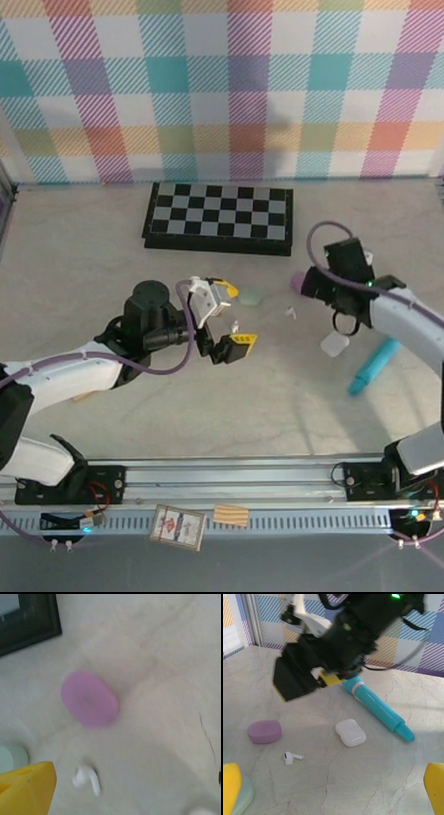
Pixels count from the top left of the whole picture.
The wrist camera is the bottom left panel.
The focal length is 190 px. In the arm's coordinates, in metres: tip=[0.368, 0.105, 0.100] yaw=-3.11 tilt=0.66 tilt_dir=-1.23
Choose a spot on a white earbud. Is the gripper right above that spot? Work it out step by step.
White earbud: pixel (87, 778)
Spot straight below the gripper: (158, 752)
Error right in the picture ≈ -0.068 m
Error up in the picture ≈ -0.025 m
Picture right, in the arm's axes = (cos(yaw), sin(yaw)) = (cos(-3.11), sin(-3.11)) = (-1.000, -0.032)
Picture up, in the arm's axes = (-sin(yaw), cos(yaw)) = (0.032, -1.000)
Move = error right × picture right + error up × picture up = -0.068 × (-1.000, -0.032) + (-0.025) × (0.032, -1.000) = (0.067, 0.027) m
New position = tip + move = (0.368, 0.105) + (0.067, 0.027) = (0.435, 0.132) m
Distance to move = √(0.067² + 0.027²) = 0.072 m
Lined up (within 0.02 m)? 0.072 ≥ 0.02, so no
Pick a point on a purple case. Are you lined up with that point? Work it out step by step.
Purple case: pixel (88, 698)
Spot straight below the gripper: (158, 752)
Error right in the picture ≈ -0.059 m
Error up in the picture ≈ 0.049 m
Picture right, in the arm's axes = (cos(yaw), sin(yaw)) = (cos(-3.11), sin(-3.11)) = (-1.000, -0.032)
Picture up, in the arm's axes = (-sin(yaw), cos(yaw)) = (0.032, -1.000)
Move = error right × picture right + error up × picture up = -0.059 × (-1.000, -0.032) + 0.049 × (0.032, -1.000) = (0.061, -0.047) m
New position = tip + move = (0.368, 0.105) + (0.061, -0.047) = (0.429, 0.058) m
Distance to move = √(0.061² + (-0.047)²) = 0.077 m
Lined up (within 0.02 m)? 0.077 ≥ 0.02, so no
